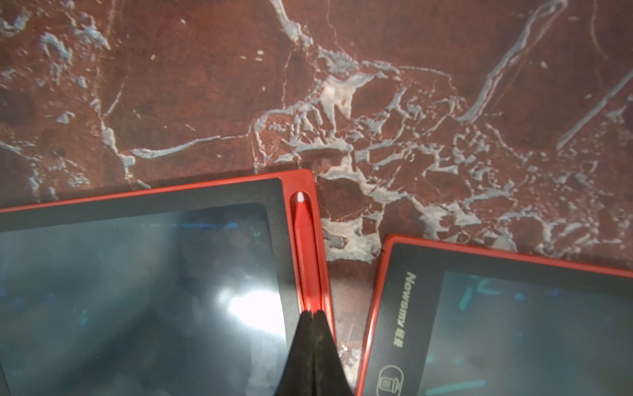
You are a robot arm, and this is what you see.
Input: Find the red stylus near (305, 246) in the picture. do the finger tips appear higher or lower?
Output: lower
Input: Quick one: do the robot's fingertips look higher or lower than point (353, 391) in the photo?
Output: higher
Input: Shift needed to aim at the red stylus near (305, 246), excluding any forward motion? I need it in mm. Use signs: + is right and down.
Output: -3, -20
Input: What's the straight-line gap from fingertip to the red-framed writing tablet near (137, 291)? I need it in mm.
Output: 96
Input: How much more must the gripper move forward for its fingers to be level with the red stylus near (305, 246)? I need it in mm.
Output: 22
